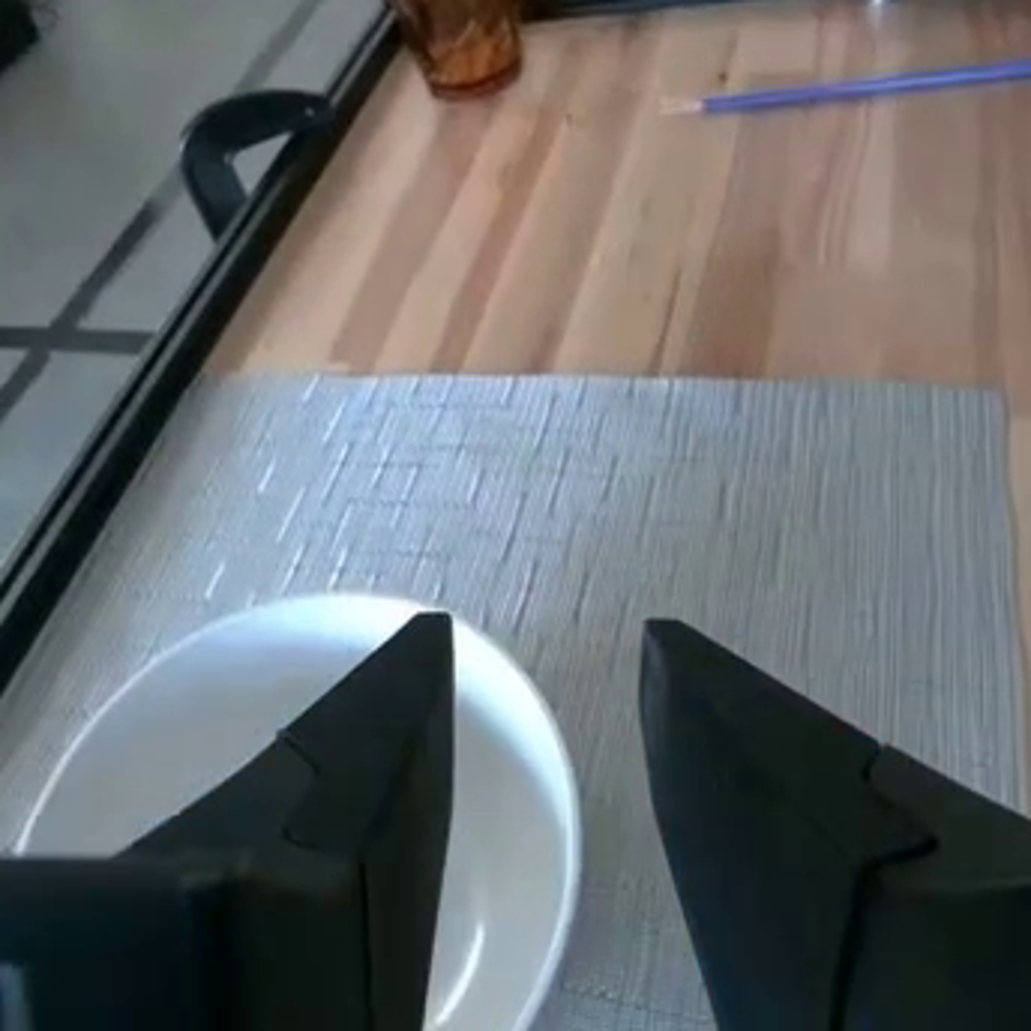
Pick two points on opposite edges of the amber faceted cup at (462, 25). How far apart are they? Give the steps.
Physical size ~ 7.4 cm
Opposite edges: (403, 25), (519, 25)
Size in pixels = 519 - 403 = 116 px
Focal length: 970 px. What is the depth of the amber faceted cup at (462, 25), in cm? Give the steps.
Distance from the camera = focal length * physical size / size in pixels = 970 * 7.4 / 116 = 61.9 cm
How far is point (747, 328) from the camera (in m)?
0.43
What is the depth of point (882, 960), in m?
0.06
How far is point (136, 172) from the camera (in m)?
2.70
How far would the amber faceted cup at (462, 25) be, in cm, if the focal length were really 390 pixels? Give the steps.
Distance from the camera = focal length * physical size / size in pixels = 390 * 7.4 / 116 = 24.9 cm
